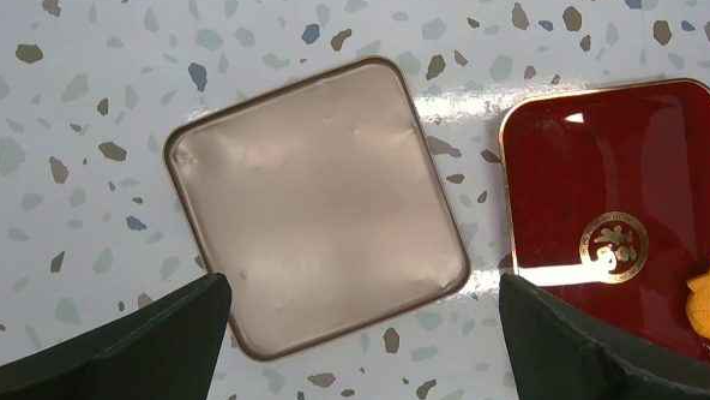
Query: What sideways direction in this view does the red tray near [615, 172] need to be moved for it to be in line with the gripper?
Options: right | left
Result: left
Query: For avoiding the tan square lid, which lateral direction is correct for the gripper?
Options: right | left
Result: right
Query: Is 39 cm of forward travel enough to carry the fingertips beyond the point where they line up with the red tray near [615, 172]?
Options: No | Yes
Result: Yes
